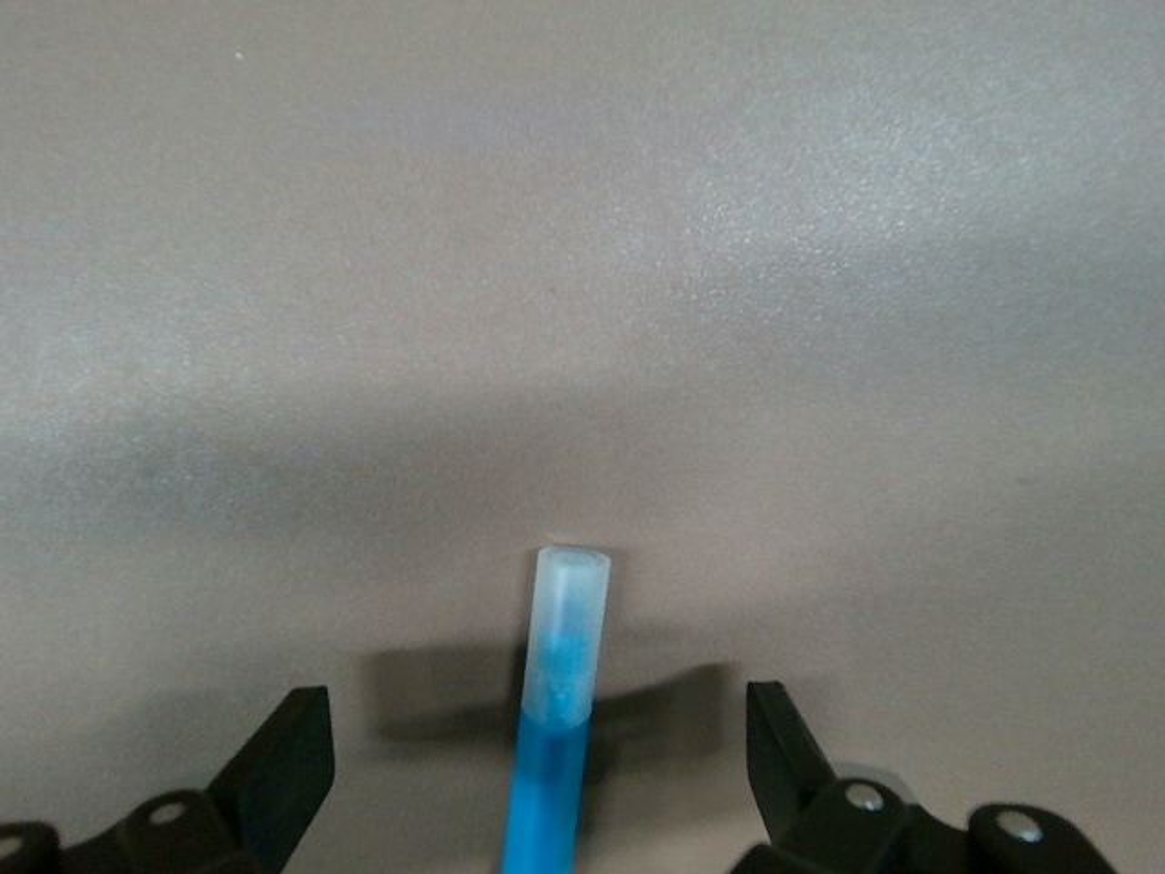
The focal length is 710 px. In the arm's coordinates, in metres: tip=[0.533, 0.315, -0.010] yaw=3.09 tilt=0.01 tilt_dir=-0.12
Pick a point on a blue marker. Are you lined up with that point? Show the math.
Blue marker: at (561, 701)
Where the gripper would land: (540, 696)
Error right in the image ≈ 0.006 m
Error up in the image ≈ 0.005 m
Image right, in the arm's axes = (cos(yaw), sin(yaw)) = (cos(3.09), sin(3.09)) = (-0.999, 0.052)
Image up, in the arm's axes = (-sin(yaw), cos(yaw)) = (-0.052, -0.999)
Move = error right × image right + error up × image up = 0.006 × (-0.999, 0.052) + 0.005 × (-0.052, -0.999) = (-0.006, -0.005) m
Goal = tip + move = (0.533, 0.315) + (-0.006, -0.005) = (0.527, 0.310) m
Distance to move = √((-0.006)² + (-0.005)²) = 0.008 m
Lined up (within 0.02 m)? 0.008 < 0.02, so yes
